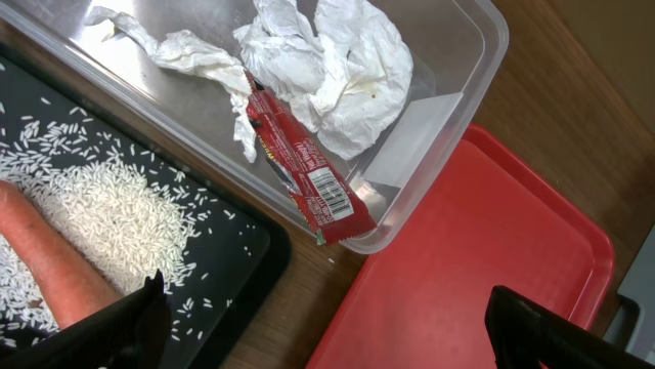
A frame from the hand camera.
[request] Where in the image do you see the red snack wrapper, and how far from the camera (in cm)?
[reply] (302, 163), 19.9 cm
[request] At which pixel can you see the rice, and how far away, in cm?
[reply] (113, 214), 24.5 cm
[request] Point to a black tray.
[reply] (235, 255)
